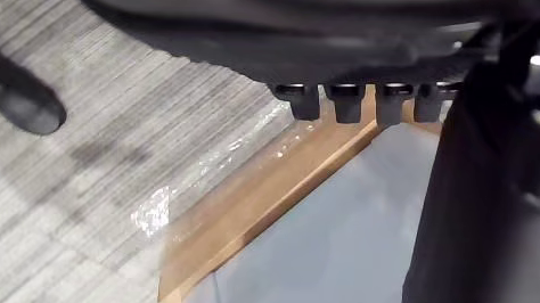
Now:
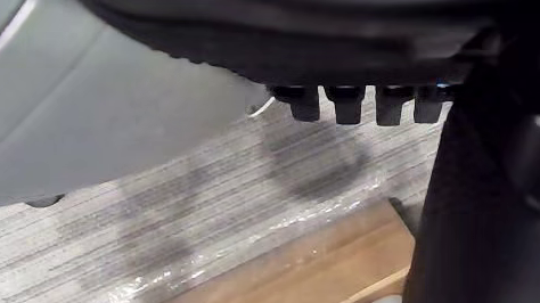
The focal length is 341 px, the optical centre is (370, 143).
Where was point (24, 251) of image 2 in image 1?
[47, 183]
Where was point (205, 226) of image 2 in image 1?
[210, 122]
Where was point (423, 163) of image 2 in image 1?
hidden
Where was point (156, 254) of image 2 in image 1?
[173, 159]
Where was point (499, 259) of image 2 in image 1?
on the gripper
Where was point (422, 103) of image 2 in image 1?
on the gripper
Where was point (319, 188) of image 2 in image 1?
hidden
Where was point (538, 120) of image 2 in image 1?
on the gripper
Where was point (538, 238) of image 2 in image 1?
on the gripper
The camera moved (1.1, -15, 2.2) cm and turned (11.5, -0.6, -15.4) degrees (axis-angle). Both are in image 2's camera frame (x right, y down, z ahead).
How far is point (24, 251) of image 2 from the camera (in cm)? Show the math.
Match in image 1: (47, 183)
Lens distortion: small
Corrected for the turn = (47, 183) rotated by (-11.5, 0.6, 15.4) degrees = (40, 164)
Shift in y = 164 - 251 = -87 px
Pixels from centre = 164 - 143 = 21 px
Depth = (focal length * move down - pixels from centre * move ahead) / shift = (341 * (-15) - 21 * 2.2) / (-87) = (-5115 - 46.2) / (-87) = -5161.2 / (-87) = 59.3 cm
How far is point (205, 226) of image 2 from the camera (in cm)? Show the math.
Match in image 1: (210, 122)
Lens distortion: small
Corrected for the turn = (210, 122) rotated by (-11.5, 0.6, 15.4) degrees = (217, 149)
Shift in y = 149 - 226 = -77 px
Pixels from centre = 149 - 143 = 6 px
Depth = (focal length * move down - pixels from centre * move ahead) / shift = (341 * (-15) - 6 * 2.2) / (-77) = (-5115 - 13.2) / (-77) = -5128.2 / (-77) = 66.6 cm
